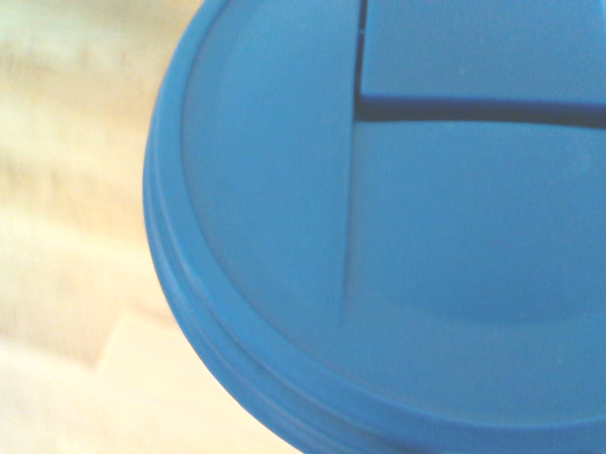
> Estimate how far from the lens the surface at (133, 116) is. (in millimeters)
Roughly 489mm from the viewpoint.
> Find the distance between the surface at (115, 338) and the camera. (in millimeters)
The depth is 435mm.
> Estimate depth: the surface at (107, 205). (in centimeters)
Around 46.5cm.
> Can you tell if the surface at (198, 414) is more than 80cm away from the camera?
No
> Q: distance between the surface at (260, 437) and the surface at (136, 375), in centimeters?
About 10.2cm apart.
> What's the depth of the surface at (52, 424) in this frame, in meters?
Roughly 0.415m from the viewpoint.
